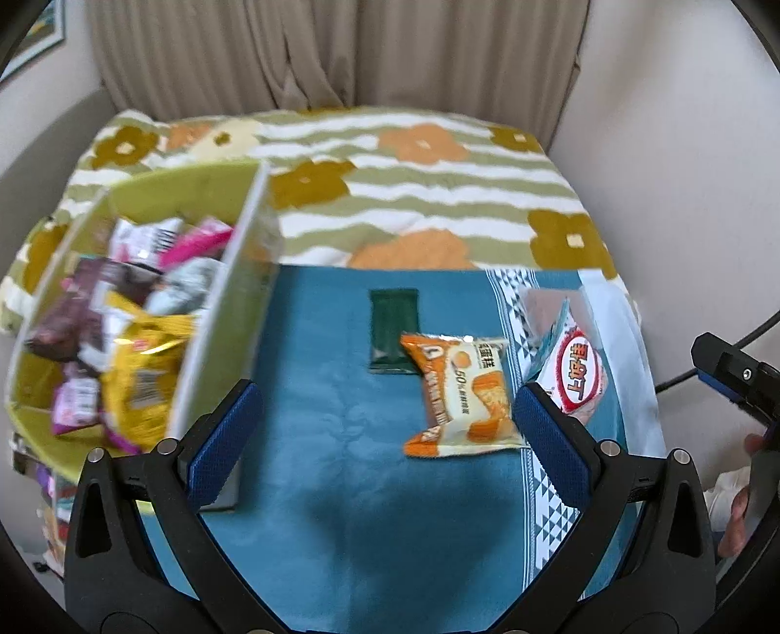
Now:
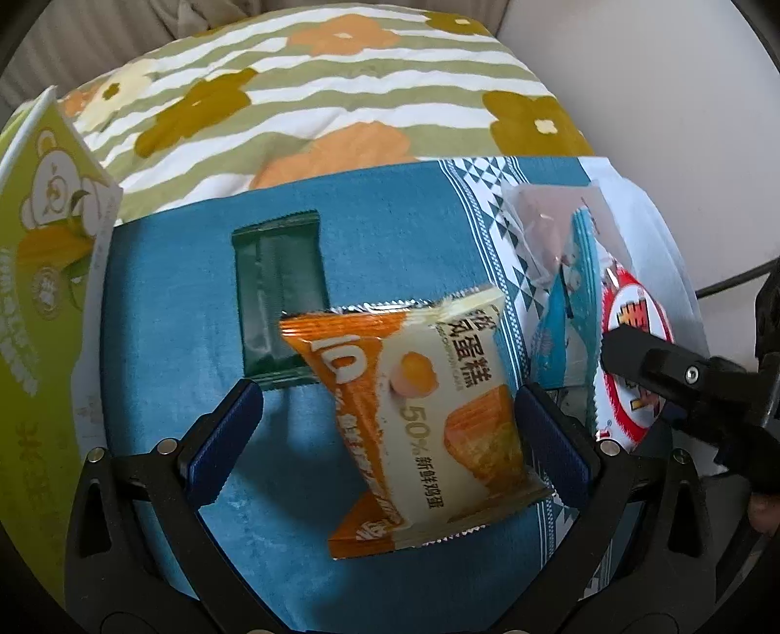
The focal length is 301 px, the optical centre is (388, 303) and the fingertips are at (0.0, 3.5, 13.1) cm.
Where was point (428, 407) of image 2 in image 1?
[466, 372]
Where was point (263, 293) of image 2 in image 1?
[388, 325]
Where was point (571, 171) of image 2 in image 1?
[570, 279]
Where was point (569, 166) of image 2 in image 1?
[570, 276]
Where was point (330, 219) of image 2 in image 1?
[424, 295]
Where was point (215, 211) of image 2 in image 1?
[352, 276]
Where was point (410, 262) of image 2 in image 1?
[464, 322]
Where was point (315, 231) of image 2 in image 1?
[415, 299]
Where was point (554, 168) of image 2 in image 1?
[558, 278]
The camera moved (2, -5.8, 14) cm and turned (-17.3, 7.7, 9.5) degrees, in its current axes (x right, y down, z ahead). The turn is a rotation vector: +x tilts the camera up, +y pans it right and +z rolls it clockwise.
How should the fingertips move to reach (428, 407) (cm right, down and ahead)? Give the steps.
In image 1: (466, 372)
Lens distortion: small
With the camera's turn undone = (466, 372) rotated by (17.3, -7.7, -9.5) degrees = (425, 270)
Parallax in y = 270 - 407 = -137 px
Pixels from centre = 270 - 303 = -33 px
Depth = (focal length × move down - pixels from centre × move ahead) / parallax = (301 × (-5.8) - (-33) × 14) / (-137) = (-1745.8 - (-462)) / (-137) = -1283.8 / (-137) = 9.4 cm
Right of the camera ≈ 1.3 cm
Down from the camera ≈ 3.4 cm
Offset = (right, down, depth) - fingertips = (1.3, 3.4, 9.4) - (0.0, 3.5, 13.1) = (1.3, -0.1, -3.7) cm
If I closed now, would that point be between the fingertips? maybe
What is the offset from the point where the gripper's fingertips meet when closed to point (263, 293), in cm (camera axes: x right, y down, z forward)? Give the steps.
In image 1: (388, 325)
Lens distortion: too large to triangulate
Depth ≈ 14.3 cm
Right of the camera ≈ -6.3 cm
Down from the camera ≈ -0.5 cm
Offset = (right, down, depth) - fingertips = (-6.3, -0.5, 14.3) - (0.0, 3.5, 13.1) = (-6.3, -4.0, 1.2) cm
If I closed now, would that point be between the fingertips? no
